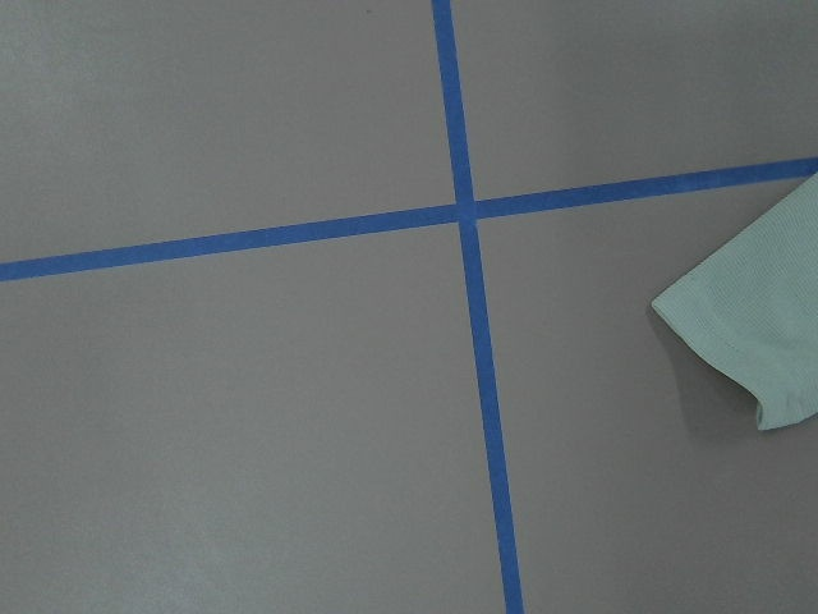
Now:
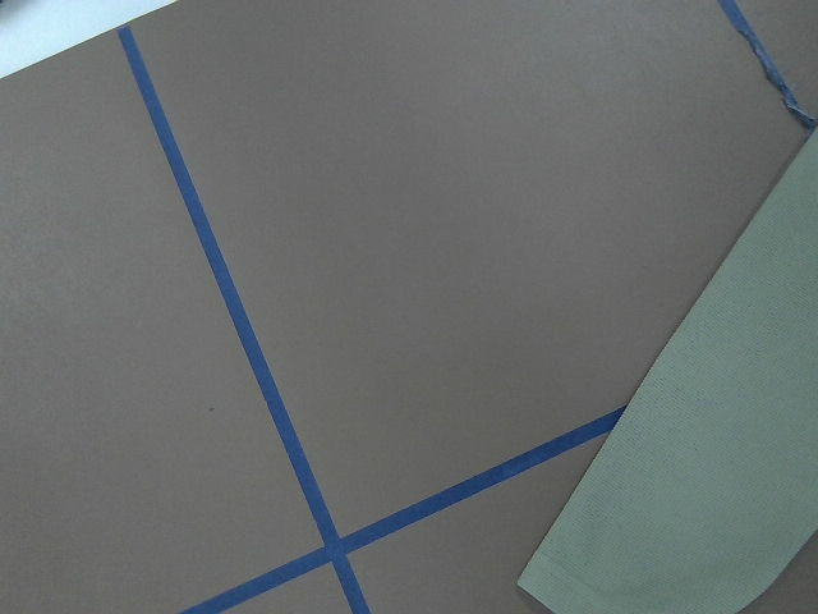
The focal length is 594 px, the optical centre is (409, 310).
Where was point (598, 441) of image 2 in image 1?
[791, 184]
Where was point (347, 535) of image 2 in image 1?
[483, 199]
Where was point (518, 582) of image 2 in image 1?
[653, 302]
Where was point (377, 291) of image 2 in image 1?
out of view
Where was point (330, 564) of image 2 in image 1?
[455, 224]
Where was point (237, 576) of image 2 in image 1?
[351, 207]
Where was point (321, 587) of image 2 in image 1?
[440, 246]
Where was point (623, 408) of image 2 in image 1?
out of view
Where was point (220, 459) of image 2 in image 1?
[364, 75]
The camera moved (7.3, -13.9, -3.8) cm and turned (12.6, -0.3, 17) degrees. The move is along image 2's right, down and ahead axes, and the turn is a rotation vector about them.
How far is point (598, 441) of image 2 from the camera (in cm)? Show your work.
Match in image 1: (791, 184)
Lens distortion: small
Without the rotation = (791, 184) rotated by (-12.6, 0.3, -17) degrees = (747, 213)
Shift in y = 213 − 441 = -228 px
Pixels from centre = 213 − 310 = -97 px
Depth = (focal length × move down − pixels from centre × move ahead) ÷ shift = (594 × (-13.9) − (-97) × (-3.8)) ÷ (-228) = (-8256.6 − 368.6) ÷ (-228) = -8625.2 ÷ (-228) = 37.8 cm
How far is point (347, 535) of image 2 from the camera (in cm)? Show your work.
Match in image 1: (483, 199)
Lens distortion: small
Without the rotation = (483, 199) rotated by (-12.6, 0.3, -17) degrees = (469, 312)
Shift in y = 312 − 535 = -223 px
Pixels from centre = 312 − 310 = 2 px
Depth = (focal length × move down − pixels from centre × move ahead) ÷ shift = (594 × (-13.9) − 2 × (-3.8)) ÷ (-223) = (-8256.6 − (-7.6)) ÷ (-223) = -8249 ÷ (-223) = 37.0 cm
